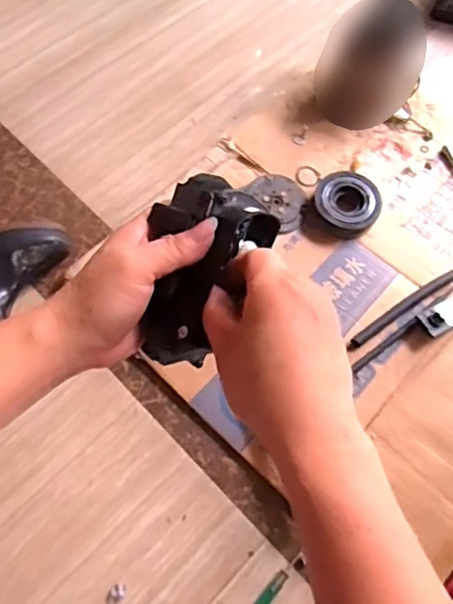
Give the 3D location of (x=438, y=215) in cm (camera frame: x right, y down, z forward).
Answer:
(34.4, -14.2, 92.9)

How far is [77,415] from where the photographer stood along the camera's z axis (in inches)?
30.64

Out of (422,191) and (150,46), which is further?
(150,46)

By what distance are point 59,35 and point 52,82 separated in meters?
0.12

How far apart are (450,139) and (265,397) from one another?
0.85m

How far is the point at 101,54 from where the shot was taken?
1053mm

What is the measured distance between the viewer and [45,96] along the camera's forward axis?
100.5 centimetres

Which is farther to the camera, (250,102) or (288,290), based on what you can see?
(250,102)

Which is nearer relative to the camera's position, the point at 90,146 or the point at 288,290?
the point at 288,290

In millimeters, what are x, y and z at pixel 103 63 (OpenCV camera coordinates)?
(-235, -457, 1040)

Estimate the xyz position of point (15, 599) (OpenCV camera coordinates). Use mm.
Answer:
(-253, 355, 693)

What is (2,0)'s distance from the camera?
1.10m

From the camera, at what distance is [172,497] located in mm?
750

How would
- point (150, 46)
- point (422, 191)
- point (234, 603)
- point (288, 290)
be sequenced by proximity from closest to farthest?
1. point (288, 290)
2. point (234, 603)
3. point (422, 191)
4. point (150, 46)

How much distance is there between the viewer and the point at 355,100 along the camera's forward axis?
3.107 feet

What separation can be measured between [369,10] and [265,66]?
25.7cm

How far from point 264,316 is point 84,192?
2.332 ft

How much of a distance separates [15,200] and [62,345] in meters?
0.65

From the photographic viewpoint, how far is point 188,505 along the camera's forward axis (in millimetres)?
749

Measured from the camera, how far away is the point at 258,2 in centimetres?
114.8

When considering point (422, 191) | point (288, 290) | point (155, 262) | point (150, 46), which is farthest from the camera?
point (150, 46)

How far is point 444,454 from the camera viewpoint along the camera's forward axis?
0.75m

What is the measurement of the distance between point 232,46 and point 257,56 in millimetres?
56
